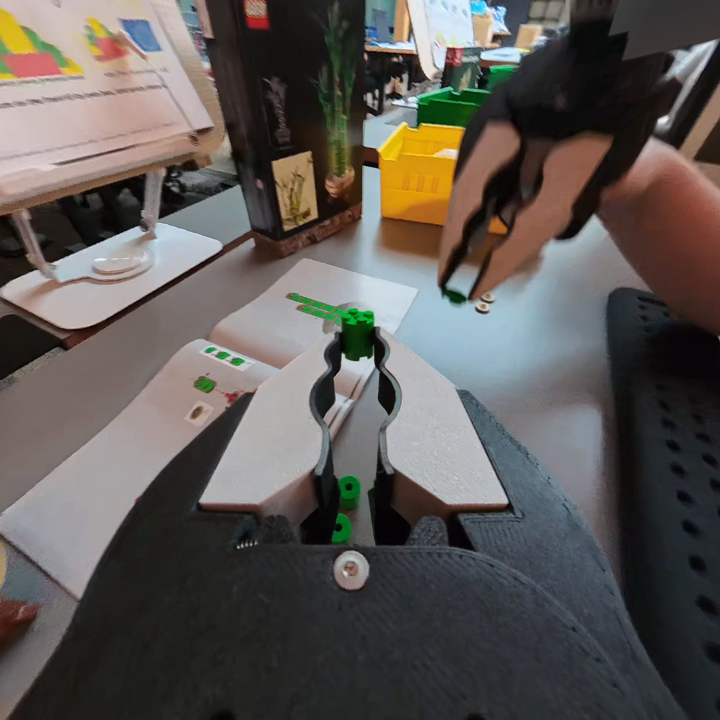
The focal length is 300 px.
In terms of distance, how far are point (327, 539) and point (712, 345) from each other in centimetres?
41.4

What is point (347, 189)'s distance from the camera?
47.3cm

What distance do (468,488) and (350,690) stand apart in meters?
0.040

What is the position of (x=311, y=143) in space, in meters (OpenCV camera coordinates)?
(-0.062, -0.277, 0.386)

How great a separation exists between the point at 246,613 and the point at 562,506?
62 mm

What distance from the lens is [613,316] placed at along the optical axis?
35.0cm

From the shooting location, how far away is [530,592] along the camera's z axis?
0.047m

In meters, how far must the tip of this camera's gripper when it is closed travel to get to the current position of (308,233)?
0.354

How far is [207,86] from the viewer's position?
35.8 cm

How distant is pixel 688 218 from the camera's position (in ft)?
0.741

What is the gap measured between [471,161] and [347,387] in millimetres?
194

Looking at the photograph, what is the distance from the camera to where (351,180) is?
18.64 inches

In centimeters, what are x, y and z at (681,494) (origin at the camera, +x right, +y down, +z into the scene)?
(22.0, 9.2, 20.7)

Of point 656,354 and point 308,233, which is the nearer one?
point 656,354

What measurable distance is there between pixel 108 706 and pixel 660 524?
0.279m

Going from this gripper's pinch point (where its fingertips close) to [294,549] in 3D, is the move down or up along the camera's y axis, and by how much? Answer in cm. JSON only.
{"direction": "down", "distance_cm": 4.8}

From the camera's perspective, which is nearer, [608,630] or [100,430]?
[608,630]

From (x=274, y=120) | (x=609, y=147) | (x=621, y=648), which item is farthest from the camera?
(x=274, y=120)

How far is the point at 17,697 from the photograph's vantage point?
5.97 inches

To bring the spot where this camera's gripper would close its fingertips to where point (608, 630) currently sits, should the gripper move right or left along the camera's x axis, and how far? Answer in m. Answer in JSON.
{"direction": "right", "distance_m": 0.039}

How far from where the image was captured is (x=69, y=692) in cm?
4.1

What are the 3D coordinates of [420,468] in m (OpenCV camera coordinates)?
(0.014, 0.026, 0.071)

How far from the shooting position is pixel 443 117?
67.6 centimetres

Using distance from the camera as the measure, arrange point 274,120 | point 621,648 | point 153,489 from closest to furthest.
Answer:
point 621,648
point 153,489
point 274,120

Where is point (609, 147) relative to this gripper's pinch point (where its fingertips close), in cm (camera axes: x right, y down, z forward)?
(12.7, -9.3, 0.0)

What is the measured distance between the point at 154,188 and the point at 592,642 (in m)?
0.525

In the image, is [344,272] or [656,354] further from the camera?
[344,272]
